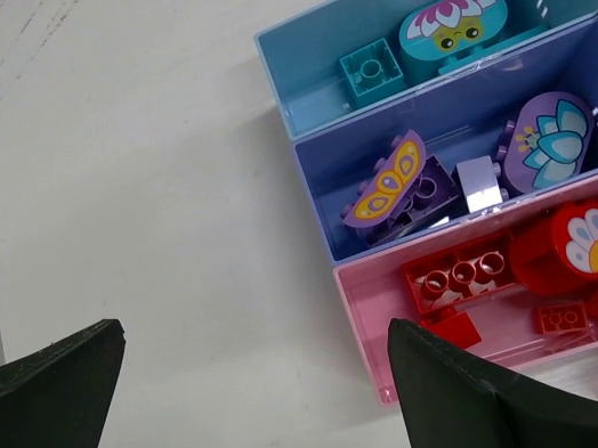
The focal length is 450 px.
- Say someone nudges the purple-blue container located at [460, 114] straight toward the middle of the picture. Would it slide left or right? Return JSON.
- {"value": "left"}
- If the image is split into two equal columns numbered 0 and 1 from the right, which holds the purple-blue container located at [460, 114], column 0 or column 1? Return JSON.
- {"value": "column 0"}
